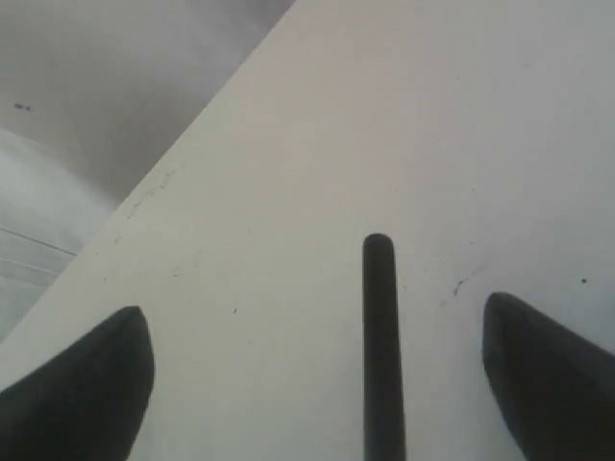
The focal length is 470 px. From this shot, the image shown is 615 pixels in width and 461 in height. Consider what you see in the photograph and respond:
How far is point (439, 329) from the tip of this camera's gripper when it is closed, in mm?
57

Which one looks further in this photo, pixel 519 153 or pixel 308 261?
pixel 308 261

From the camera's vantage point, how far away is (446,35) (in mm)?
208

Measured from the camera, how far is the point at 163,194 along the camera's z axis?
368 mm

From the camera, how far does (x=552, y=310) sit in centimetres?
13.5

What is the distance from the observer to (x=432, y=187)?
0.595 ft

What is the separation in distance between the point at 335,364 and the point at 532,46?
0.139 m

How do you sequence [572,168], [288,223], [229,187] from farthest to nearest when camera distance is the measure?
[229,187] > [288,223] > [572,168]

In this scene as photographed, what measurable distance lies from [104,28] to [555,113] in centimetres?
36.7

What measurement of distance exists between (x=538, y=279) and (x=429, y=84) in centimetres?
9.8

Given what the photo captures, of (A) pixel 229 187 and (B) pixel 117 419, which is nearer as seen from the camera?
(B) pixel 117 419

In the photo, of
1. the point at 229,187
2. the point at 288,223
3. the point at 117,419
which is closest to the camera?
the point at 117,419

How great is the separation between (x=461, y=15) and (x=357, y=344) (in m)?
0.145

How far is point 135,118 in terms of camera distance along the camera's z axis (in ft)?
1.511

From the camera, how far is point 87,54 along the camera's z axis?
0.408 m

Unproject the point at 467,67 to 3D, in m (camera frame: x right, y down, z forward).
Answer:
(0.065, -0.057, 0.192)

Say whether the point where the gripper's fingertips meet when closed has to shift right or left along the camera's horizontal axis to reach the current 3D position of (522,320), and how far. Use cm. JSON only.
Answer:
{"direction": "right", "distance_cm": 4.4}

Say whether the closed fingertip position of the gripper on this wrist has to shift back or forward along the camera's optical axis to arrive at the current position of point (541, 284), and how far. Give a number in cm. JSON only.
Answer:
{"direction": "forward", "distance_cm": 2.0}

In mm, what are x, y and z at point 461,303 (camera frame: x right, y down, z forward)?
(51, 31, 155)

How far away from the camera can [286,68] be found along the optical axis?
0.300 m

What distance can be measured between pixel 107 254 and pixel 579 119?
36.9cm

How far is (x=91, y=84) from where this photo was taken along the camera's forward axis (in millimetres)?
427

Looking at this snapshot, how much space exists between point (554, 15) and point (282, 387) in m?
0.177

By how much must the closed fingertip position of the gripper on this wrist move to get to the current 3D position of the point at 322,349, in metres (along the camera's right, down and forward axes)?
(0.005, 0.022, 0.071)

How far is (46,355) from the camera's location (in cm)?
41.4

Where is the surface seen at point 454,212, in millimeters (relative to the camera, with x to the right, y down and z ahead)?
(53, 1, 171)

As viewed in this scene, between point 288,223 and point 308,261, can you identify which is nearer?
point 308,261
